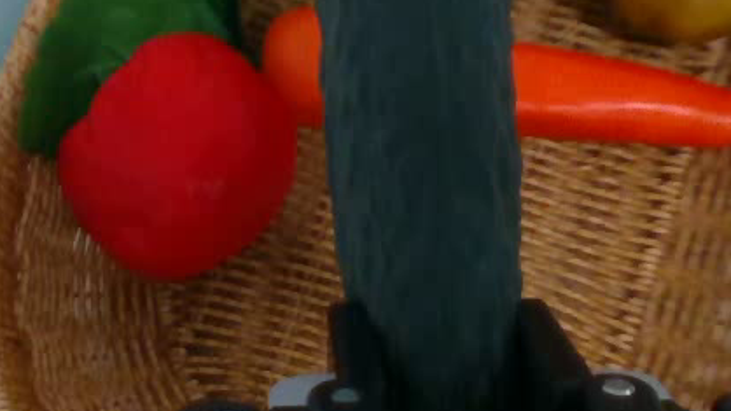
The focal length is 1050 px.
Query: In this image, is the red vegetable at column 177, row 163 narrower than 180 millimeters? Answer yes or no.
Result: Yes.
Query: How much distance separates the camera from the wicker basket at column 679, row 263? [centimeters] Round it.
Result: I'd estimate 36 centimeters.
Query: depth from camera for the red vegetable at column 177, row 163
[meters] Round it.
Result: 0.34 meters or so.
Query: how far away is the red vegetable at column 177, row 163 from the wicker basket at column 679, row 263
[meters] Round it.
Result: Around 0.17 meters, point to point.
